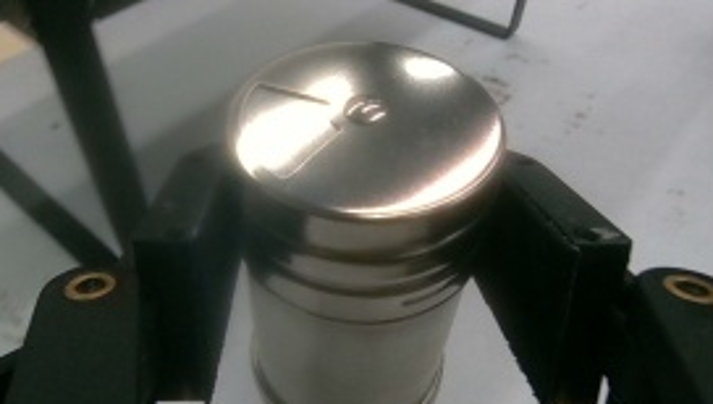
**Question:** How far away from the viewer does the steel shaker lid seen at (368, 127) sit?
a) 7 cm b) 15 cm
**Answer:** a

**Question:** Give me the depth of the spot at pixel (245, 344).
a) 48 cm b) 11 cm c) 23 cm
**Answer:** c

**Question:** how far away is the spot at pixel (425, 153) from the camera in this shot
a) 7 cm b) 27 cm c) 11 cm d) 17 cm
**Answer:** a

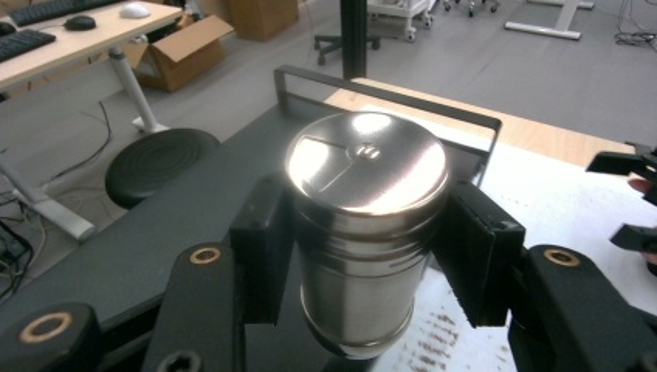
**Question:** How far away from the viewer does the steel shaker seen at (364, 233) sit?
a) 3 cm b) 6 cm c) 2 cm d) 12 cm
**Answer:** b

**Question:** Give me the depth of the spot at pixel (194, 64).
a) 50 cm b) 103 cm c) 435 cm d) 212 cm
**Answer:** d

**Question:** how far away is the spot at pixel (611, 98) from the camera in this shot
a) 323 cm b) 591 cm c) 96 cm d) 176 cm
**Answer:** d

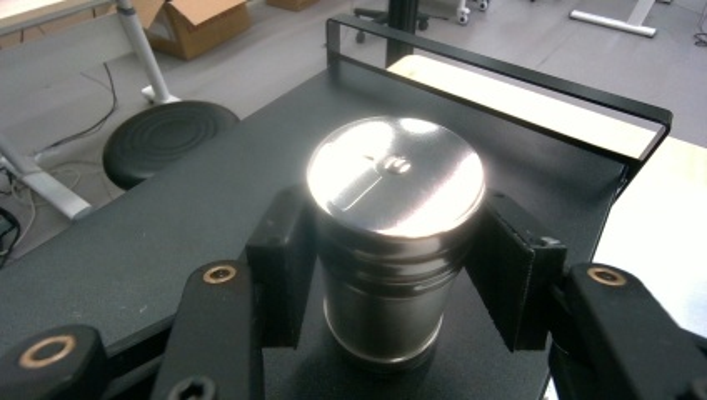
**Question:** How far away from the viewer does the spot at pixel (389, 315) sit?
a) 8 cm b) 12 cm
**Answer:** a

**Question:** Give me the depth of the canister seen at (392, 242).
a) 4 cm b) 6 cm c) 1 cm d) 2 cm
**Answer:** b

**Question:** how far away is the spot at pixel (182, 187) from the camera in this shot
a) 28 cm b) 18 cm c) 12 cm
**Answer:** b

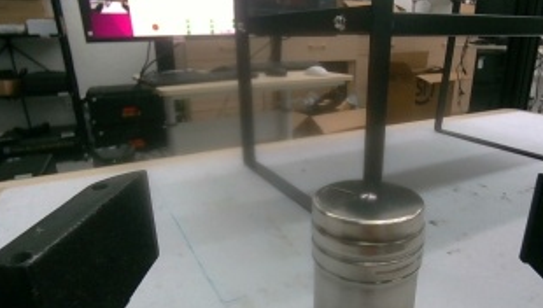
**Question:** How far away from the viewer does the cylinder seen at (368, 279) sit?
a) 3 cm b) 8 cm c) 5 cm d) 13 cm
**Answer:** d

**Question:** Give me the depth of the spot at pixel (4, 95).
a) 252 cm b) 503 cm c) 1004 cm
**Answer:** a

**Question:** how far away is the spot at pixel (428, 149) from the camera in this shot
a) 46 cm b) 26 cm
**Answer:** a

